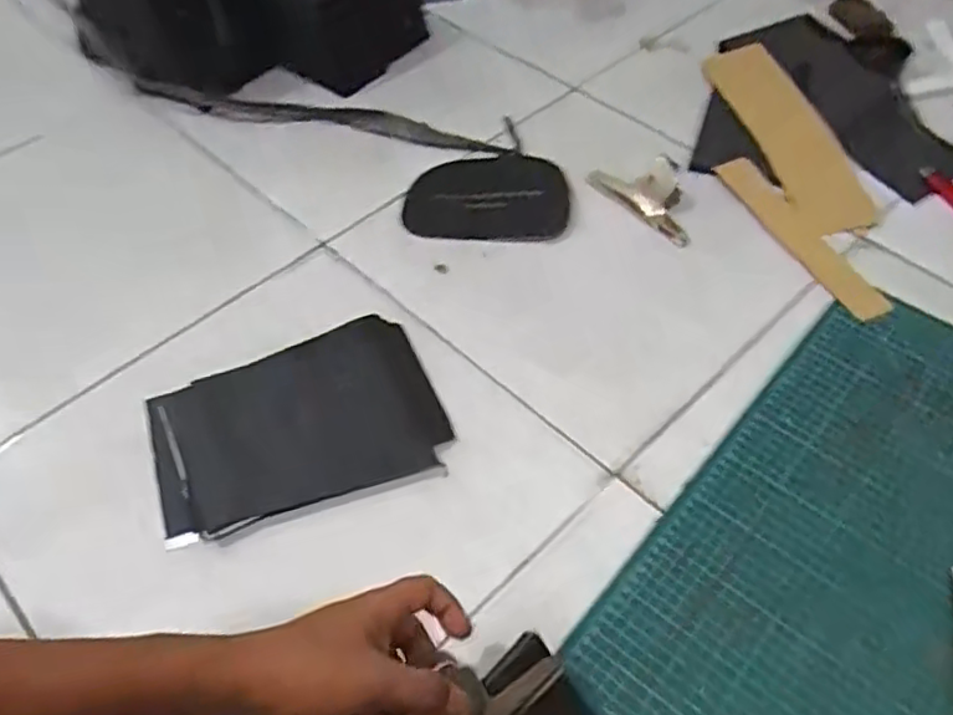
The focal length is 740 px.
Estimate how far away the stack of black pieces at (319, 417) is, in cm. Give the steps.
Opposite edges: (155, 475), (434, 388)
Physical size ≈ 25.2 cm
Apparent size = √((434 − 155)² + (475 − 388)²) = 292 px
Depth = focal length × physical size / apparent size = 740 × 25.2 / 292 = 63.9 cm
